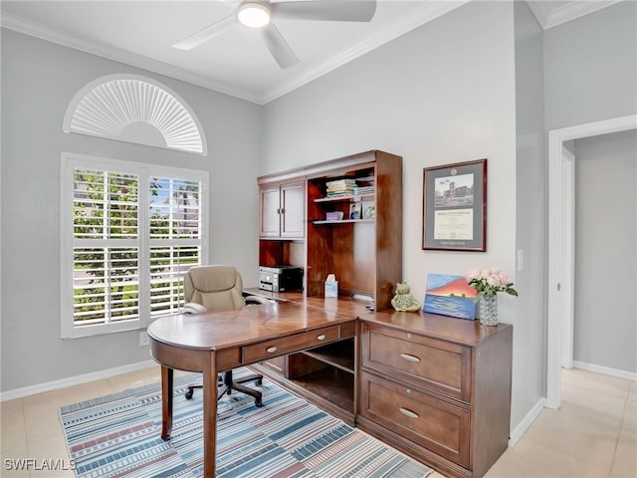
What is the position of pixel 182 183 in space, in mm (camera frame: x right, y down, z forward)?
(-1474, -599, 3760)

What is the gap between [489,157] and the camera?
2.35 m

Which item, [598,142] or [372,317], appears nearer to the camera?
[372,317]

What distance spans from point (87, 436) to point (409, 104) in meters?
3.38

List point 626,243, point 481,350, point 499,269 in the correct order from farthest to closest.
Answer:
point 626,243 > point 499,269 > point 481,350

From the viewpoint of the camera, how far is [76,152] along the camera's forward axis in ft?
10.2

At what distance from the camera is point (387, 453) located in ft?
7.14

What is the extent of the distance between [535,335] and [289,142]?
306 centimetres

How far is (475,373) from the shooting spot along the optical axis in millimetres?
1870

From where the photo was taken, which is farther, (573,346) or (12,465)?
(573,346)

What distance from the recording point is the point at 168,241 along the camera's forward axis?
3.63 metres

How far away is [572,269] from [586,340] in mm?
720

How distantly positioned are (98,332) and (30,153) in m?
1.65

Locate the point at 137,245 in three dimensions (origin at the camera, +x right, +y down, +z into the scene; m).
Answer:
(-1.78, 0.06, 3.42)

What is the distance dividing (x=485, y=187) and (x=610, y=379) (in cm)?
249

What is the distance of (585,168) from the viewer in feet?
11.4

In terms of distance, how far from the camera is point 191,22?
2.82 metres

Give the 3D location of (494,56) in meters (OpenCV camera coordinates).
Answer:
(1.19, -1.23, 2.34)

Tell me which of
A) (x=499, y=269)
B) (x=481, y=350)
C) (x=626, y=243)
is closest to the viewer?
(x=481, y=350)

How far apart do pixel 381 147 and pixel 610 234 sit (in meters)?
2.43

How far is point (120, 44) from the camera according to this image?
3.16 m

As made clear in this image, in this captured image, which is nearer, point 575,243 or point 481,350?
point 481,350

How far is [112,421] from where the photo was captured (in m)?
2.53
